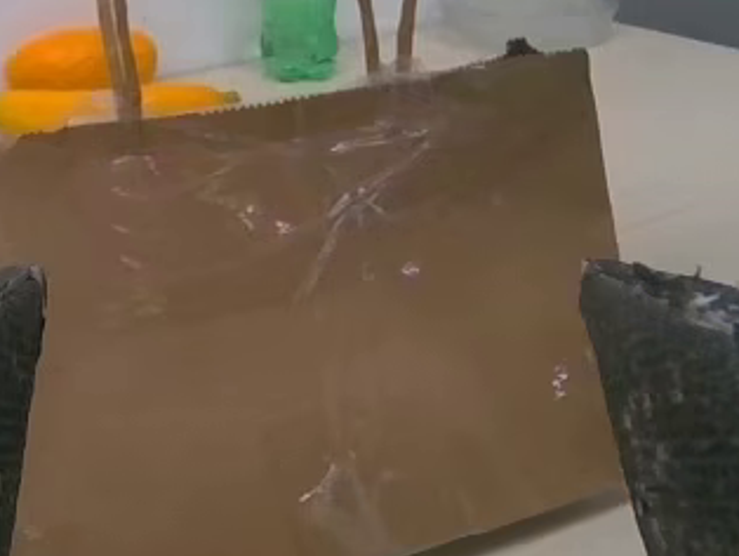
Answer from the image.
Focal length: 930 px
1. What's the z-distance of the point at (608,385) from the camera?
approximately 10.4cm
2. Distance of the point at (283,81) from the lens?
approximately 72.5cm
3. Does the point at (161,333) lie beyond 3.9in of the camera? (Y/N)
Y
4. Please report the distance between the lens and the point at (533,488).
approximately 26.9cm
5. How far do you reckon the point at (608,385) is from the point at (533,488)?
approximately 17.2cm
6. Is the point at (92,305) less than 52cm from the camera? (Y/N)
Y
